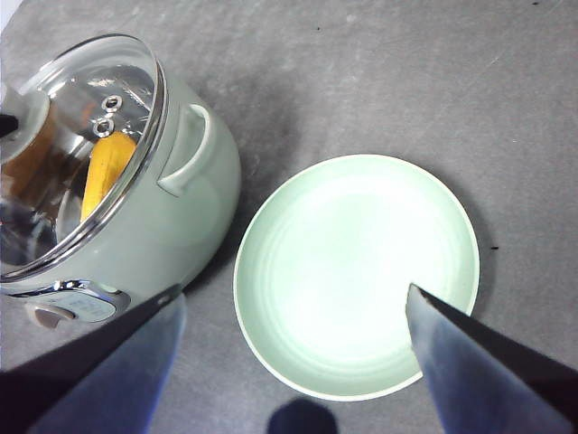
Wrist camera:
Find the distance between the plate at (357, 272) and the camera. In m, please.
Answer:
~0.342 metres
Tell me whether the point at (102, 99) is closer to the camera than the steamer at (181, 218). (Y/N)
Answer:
N
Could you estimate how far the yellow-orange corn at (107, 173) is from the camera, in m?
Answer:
~0.396 metres
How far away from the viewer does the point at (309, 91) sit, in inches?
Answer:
~18.0 inches
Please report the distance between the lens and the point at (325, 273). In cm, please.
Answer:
~35.3 centimetres
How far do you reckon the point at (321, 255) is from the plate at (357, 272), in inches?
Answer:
~1.5 inches
